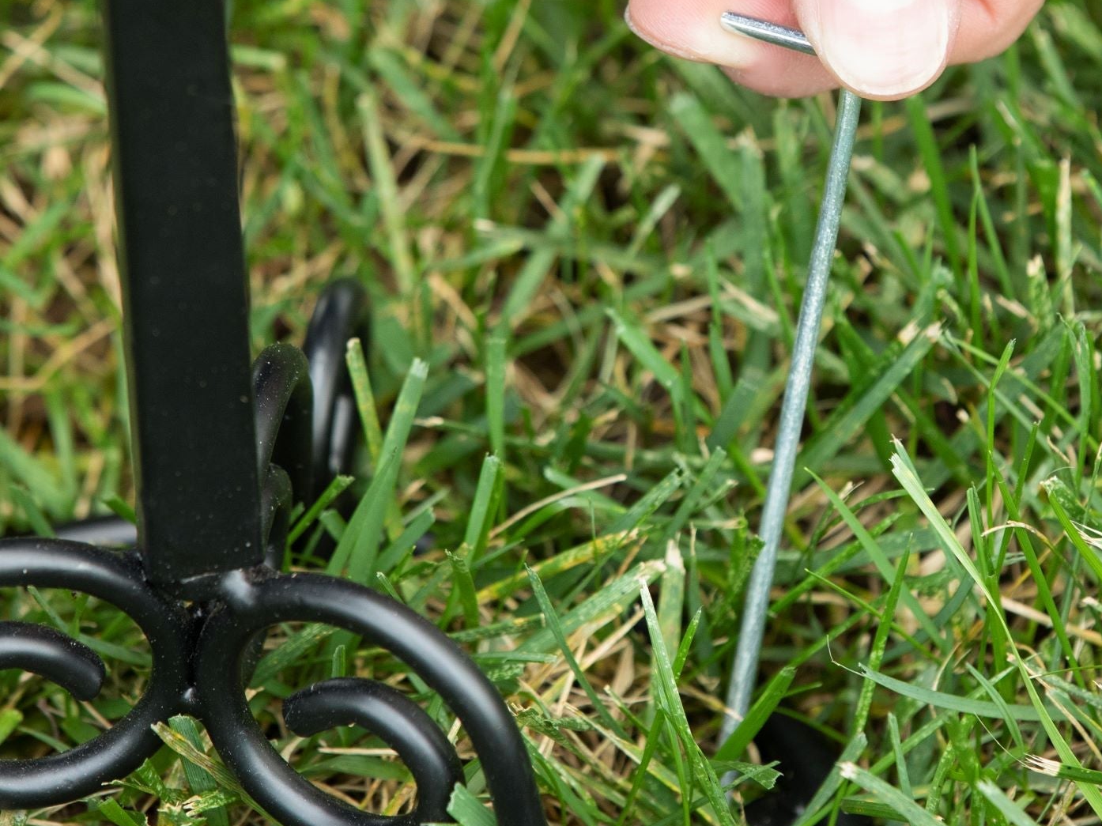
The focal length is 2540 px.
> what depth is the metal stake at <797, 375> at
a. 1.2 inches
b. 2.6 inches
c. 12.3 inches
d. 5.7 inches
c. 12.3 inches
